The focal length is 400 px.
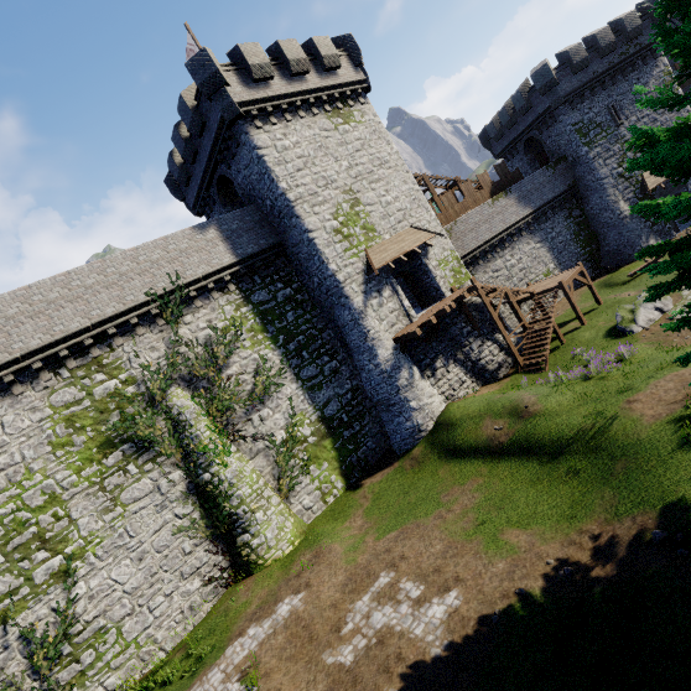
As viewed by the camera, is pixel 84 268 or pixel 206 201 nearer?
pixel 84 268

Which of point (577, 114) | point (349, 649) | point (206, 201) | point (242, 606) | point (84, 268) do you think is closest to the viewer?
point (349, 649)

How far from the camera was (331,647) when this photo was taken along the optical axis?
1251 cm

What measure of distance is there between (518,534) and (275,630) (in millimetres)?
9002

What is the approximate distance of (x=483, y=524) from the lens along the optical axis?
14.2 meters

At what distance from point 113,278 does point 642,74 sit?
41.2m

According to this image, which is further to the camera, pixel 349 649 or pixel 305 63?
pixel 305 63

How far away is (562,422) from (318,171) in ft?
57.9

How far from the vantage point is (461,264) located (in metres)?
26.4

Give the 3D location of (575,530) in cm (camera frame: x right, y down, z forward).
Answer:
(677, 544, 1156)

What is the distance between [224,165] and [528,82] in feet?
86.9

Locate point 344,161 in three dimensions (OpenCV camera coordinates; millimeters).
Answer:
(-26, -10861, 23340)

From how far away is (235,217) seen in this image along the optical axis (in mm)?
21906

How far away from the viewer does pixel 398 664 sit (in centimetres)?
1062

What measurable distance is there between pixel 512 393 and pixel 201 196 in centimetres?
2284

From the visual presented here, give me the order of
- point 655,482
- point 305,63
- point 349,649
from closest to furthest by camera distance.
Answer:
point 655,482 → point 349,649 → point 305,63

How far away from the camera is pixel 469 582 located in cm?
1186

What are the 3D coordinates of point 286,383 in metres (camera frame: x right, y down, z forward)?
(-3.21, 2.06, 21.78)

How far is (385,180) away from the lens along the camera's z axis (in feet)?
80.9

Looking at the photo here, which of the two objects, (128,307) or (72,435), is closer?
(72,435)

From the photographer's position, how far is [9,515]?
15.3 m

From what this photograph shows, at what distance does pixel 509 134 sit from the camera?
37.0m

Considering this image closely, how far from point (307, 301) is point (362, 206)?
6.45 m
